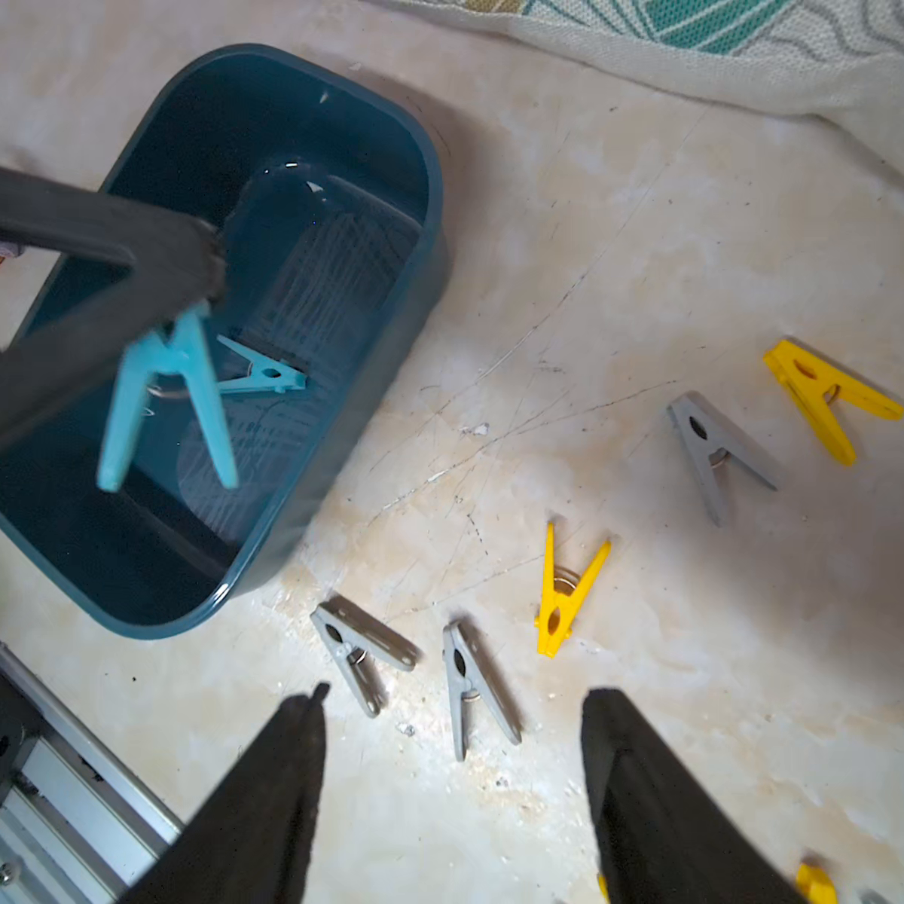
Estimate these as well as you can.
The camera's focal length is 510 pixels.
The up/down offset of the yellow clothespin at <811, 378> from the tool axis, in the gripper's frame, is 1.3 cm up.
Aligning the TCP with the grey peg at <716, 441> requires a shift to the right.
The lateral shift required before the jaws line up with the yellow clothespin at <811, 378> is 15.6 cm to the right.
